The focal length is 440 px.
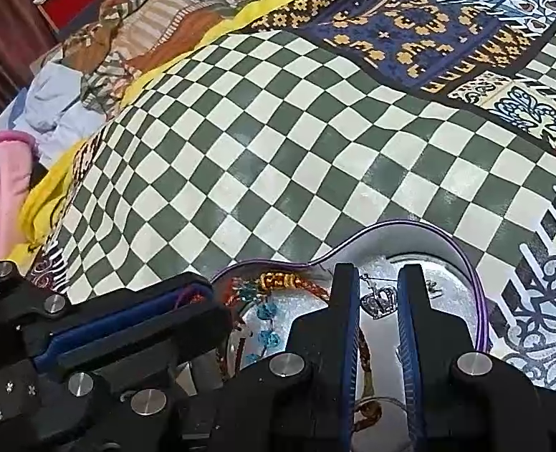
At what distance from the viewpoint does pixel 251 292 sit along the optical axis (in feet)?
0.531

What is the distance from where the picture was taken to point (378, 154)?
0.181m

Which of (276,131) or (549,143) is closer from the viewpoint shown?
(549,143)

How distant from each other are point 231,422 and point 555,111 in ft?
0.680

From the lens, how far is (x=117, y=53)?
2.236 feet

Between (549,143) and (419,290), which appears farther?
(549,143)

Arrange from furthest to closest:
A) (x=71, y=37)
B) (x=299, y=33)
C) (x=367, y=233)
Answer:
1. (x=71, y=37)
2. (x=299, y=33)
3. (x=367, y=233)

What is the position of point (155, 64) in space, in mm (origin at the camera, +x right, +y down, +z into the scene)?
(-201, -244, 649)

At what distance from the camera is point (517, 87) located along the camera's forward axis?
198 millimetres

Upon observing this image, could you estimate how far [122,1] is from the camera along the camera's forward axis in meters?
0.805

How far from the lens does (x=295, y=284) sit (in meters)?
0.157

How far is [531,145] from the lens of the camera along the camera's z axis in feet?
0.534

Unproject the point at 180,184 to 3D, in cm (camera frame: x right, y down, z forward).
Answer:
(-4.9, -1.9, 21.6)

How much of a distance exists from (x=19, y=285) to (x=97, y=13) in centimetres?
102.4

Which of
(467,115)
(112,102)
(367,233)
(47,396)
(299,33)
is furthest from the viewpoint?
(112,102)

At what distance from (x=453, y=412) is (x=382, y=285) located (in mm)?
79

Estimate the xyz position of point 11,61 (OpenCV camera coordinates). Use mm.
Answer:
(-1048, -564, 1381)

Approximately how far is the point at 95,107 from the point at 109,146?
44.9 centimetres

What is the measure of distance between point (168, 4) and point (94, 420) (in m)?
0.789

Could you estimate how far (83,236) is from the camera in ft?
0.815

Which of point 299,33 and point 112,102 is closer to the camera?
point 299,33

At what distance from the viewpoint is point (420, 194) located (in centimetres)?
17.1

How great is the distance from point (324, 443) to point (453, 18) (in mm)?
267
